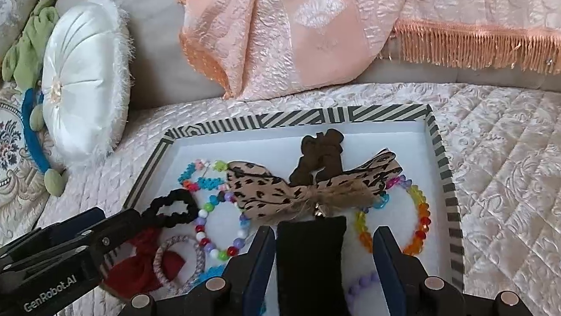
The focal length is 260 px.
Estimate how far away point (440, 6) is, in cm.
22.8
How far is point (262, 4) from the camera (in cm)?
30.0
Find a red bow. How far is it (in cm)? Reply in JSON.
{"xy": [132, 277], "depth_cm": 18.4}
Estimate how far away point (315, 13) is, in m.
0.278
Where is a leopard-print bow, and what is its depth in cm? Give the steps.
Pixel: (262, 194)
Edges: (233, 191), (389, 179)
Size in the image = sqrt((389 - 233)^2 + (191 - 179)^2) = 156 px
True size ≈ 13.2 cm
Depth = focal length * true size / size in the image = 260 * 13.2 / 156 = 22.0 cm
